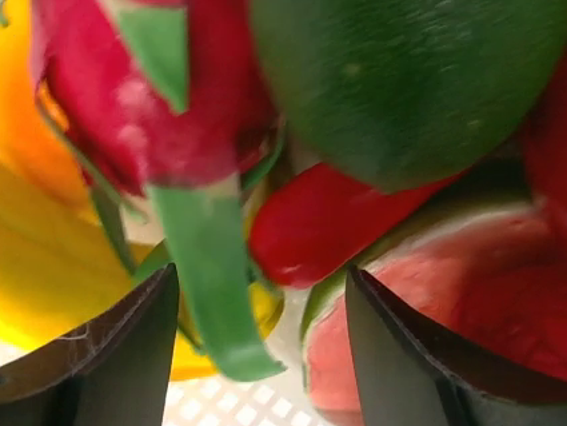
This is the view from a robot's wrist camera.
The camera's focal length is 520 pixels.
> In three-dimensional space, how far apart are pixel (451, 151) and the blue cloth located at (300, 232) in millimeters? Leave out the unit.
no blue cloth visible
